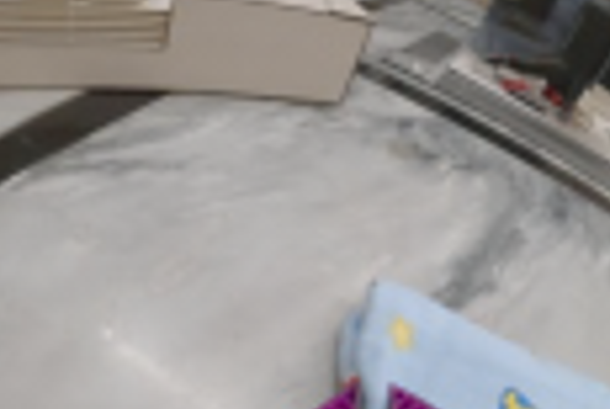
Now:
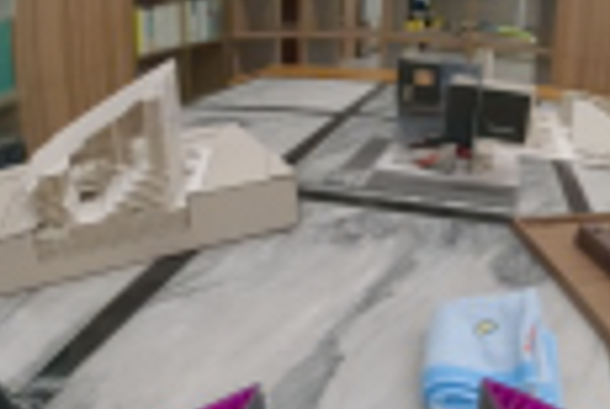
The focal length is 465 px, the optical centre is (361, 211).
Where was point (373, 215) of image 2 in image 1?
[451, 130]
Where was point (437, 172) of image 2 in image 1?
[527, 106]
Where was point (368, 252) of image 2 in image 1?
[450, 191]
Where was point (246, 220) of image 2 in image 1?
[263, 68]
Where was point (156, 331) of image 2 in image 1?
[28, 241]
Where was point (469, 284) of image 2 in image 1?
[595, 301]
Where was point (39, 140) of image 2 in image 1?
out of view
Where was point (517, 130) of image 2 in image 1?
out of view
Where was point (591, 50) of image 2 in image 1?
out of view
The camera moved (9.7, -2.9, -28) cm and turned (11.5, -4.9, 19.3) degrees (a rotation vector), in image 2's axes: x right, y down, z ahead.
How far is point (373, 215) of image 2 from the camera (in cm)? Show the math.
Match in image 1: (451, 130)
Lens distortion: small
Corrected for the turn = (451, 130) rotated by (-11.5, 4.9, -19.3) degrees = (474, 190)
Shift in x = 474 - 373 = 101 px
Pixels from centre = 474 - 361 = 113 px
Depth = (focal length * move right - pixels from centre * move ahead) / shift = (465 * 9.7 - 113 * (-28)) / 101 = (4510.5 - (-3164)) / 101 = 7674.5 / 101 = 76.0 cm
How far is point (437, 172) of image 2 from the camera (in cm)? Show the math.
Match in image 1: (527, 106)
Lens distortion: too large to triangulate
Depth by eye ~ 91.1 cm
